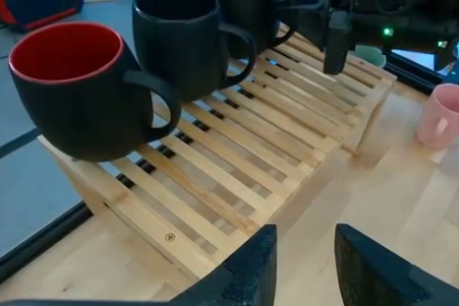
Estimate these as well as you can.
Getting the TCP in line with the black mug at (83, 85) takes 16 cm to the left and 4 cm up.
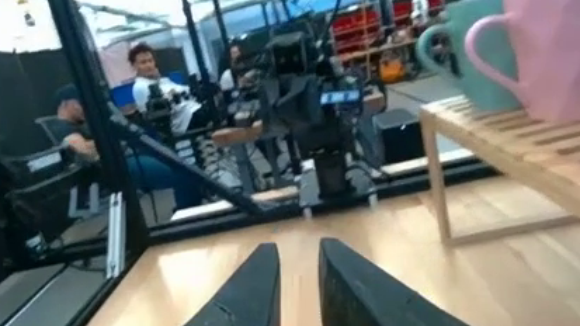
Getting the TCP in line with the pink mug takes 18 cm to the right and 6 cm up.
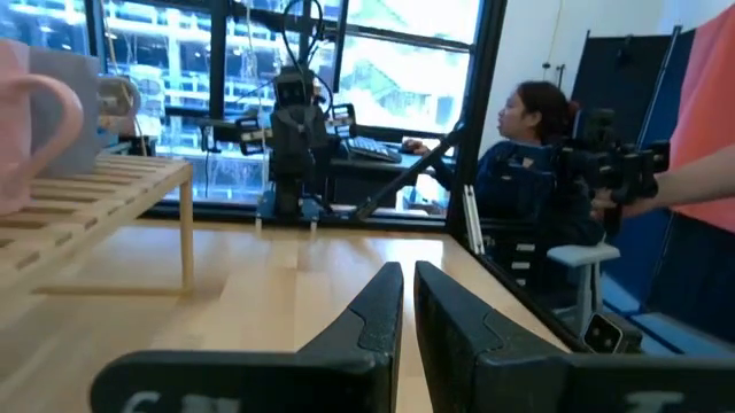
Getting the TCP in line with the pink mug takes 22 cm to the left and 1 cm up.
